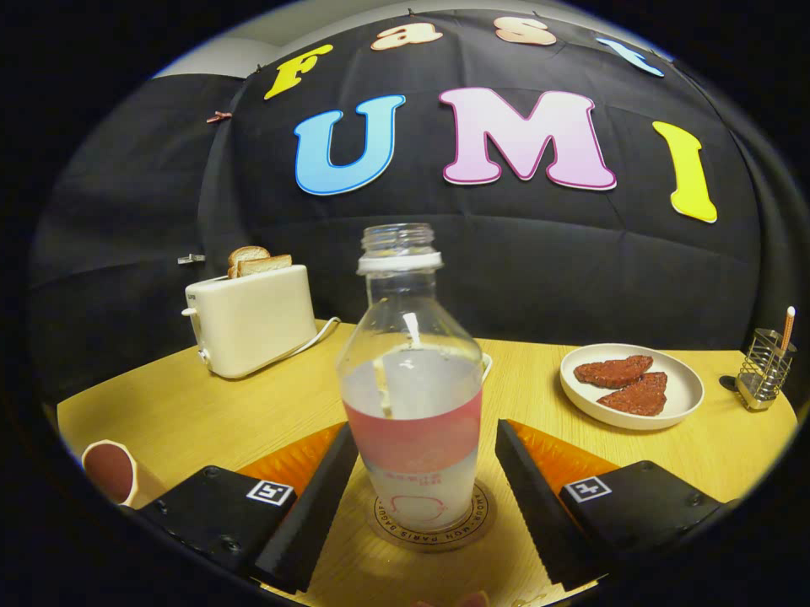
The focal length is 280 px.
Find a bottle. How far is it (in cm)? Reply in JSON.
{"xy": [410, 372], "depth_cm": 8.7}
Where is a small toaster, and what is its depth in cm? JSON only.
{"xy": [249, 313], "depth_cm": 34.0}
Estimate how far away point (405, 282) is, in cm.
9.4
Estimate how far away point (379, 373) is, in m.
0.088
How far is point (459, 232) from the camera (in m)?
0.503
